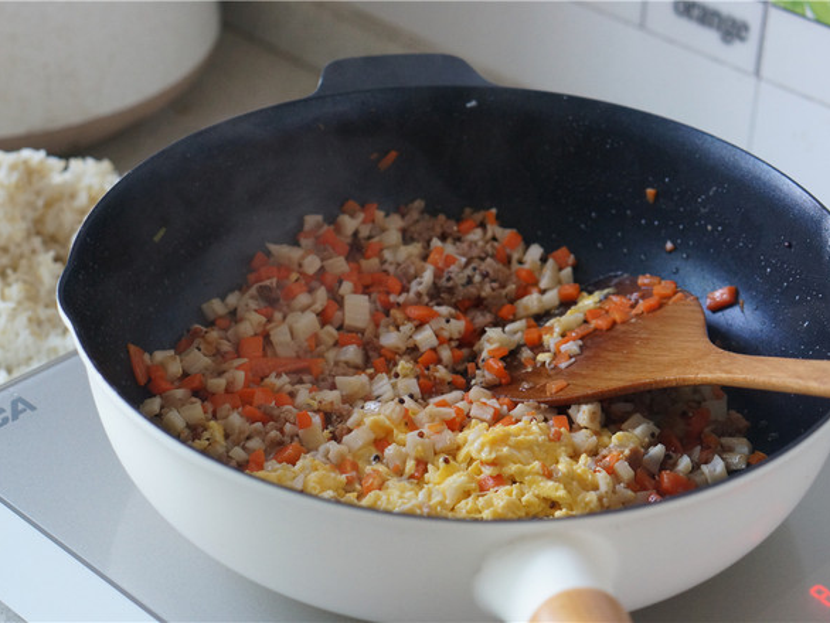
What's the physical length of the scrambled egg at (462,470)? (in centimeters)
12.4 cm

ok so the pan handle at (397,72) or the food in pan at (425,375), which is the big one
the food in pan

